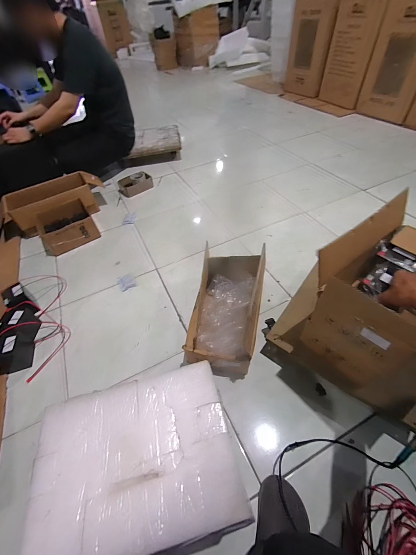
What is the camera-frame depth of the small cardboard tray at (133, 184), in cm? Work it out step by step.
Edges: (118, 191), (152, 177)
Real size parallel to the image plane ≈ 22.2 cm
Size in pixels = √((152 - 118)² + (191 - 177)²) = 37 px
Focal length ≈ 240 px
Distance = focal length · real size / size in pixels = 240 · 22.2 / 37 = 144.0 cm
